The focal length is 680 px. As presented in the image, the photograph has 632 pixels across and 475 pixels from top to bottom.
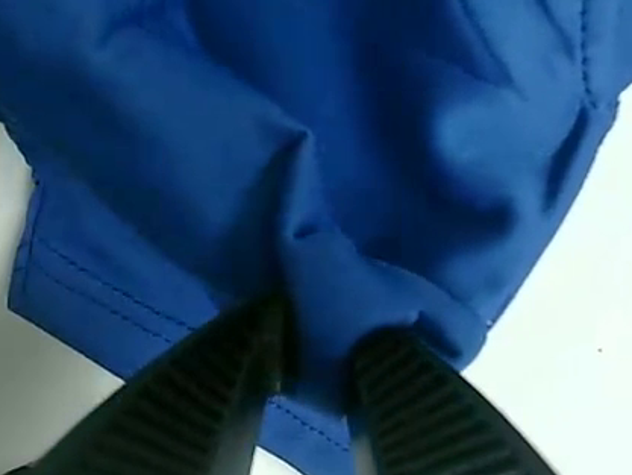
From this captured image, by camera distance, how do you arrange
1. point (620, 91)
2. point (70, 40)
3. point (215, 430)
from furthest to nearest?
point (620, 91) > point (70, 40) > point (215, 430)

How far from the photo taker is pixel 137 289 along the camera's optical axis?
17.1 centimetres

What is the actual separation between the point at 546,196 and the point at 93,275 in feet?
0.369

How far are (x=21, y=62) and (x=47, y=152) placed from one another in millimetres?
24

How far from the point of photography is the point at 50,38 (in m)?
0.143

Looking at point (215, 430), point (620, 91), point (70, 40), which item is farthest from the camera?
point (620, 91)

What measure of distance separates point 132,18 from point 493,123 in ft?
0.272

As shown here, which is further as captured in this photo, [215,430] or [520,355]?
[520,355]

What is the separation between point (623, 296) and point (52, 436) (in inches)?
6.33

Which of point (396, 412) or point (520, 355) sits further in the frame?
point (520, 355)

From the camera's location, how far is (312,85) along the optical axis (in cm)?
16.1

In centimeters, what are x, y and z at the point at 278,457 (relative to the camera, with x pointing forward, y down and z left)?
(19.5, 6.2, 1.1)

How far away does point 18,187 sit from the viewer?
0.171m

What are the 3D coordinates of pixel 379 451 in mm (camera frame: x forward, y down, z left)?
(93, 29, -9)

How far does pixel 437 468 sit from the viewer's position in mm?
88

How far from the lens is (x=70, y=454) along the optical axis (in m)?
0.090

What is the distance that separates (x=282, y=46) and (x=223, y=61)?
14mm

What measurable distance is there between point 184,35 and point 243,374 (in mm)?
87

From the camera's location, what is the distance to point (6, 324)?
178 mm

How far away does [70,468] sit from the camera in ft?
0.289

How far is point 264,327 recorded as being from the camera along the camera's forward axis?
123mm

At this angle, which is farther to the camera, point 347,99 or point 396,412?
point 347,99

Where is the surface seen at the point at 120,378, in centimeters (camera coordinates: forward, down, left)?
(18.0, 3.6, 5.0)
